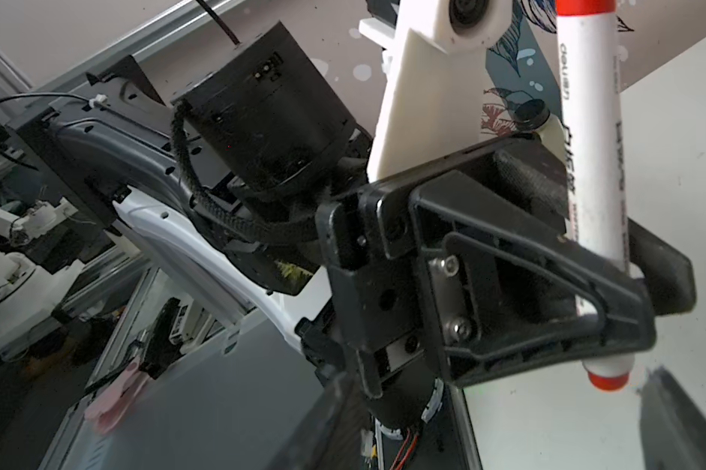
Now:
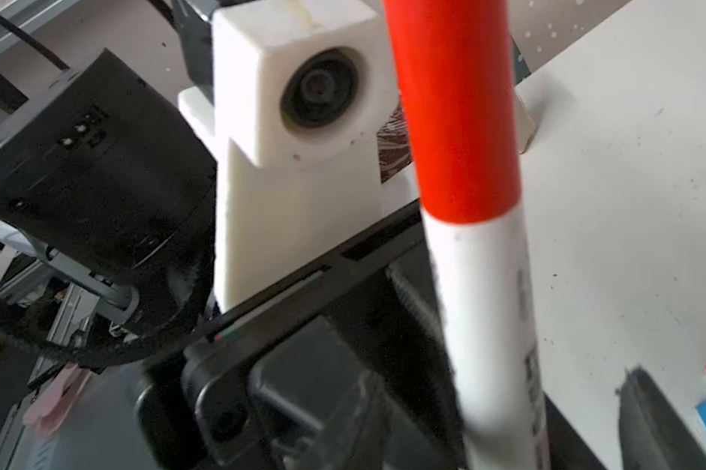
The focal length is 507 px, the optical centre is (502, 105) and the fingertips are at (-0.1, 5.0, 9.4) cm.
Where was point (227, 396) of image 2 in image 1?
[393, 210]
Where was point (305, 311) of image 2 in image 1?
[443, 167]
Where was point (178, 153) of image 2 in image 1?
[320, 101]
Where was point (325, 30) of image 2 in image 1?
out of view
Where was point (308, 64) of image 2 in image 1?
out of view
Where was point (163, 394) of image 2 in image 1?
[348, 213]
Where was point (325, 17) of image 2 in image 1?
out of view
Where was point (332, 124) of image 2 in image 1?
[472, 28]
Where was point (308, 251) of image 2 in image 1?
[432, 152]
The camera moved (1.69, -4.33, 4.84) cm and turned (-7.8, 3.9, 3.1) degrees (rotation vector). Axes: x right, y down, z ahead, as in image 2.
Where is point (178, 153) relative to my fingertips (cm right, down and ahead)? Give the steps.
Same point in image 1: (320, 101)
Lens distortion: small
Without the rotation = (320, 101) rotated by (7.8, -3.9, -3.1) degrees = (276, 42)
Shift in y = 42 - 153 = -111 px
Pixels from centre = 42 - 105 = -63 px
Depth = (focal length * move down - pixels from centre * move ahead) / shift = (507 * (-4.33) - (-63) * 4.84) / (-111) = (-2195.31 - (-304.92)) / (-111) = -1890.39 / (-111) = 17.0 cm
Right of the camera = (x - centre x) * depth / focal length = (178 - 502) * 17.0 / 507 = -10.9 cm
Down from the camera = (y - centre y) * depth / focal length = (153 - 105) * 17.0 / 507 = 1.6 cm
From the fingertips = (right, down, depth) - fingertips = (-10.9, 1.6, 17.0) - (-0.1, 5.0, 9.4) = (-10.8, -3.4, 7.6) cm
If I closed now, would that point be between the fingertips? no
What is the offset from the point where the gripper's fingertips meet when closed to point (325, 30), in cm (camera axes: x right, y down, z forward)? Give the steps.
Same point in image 1: out of view, so can't triangulate
Depth by eye ≈ 10.0 cm
Right of the camera = (x - centre x) * depth / focal length = (325 - 502) * 10.0 / 507 = -3.5 cm
Down from the camera = (y - centre y) * depth / focal length = (30 - 105) * 10.0 / 507 = -1.5 cm
From the fingertips = (right, down, depth) - fingertips = (-3.5, -1.5, 10.0) - (-0.1, 5.0, 9.4) = (-3.4, -6.5, 0.6) cm
If I closed now, would that point be between the fingertips? no
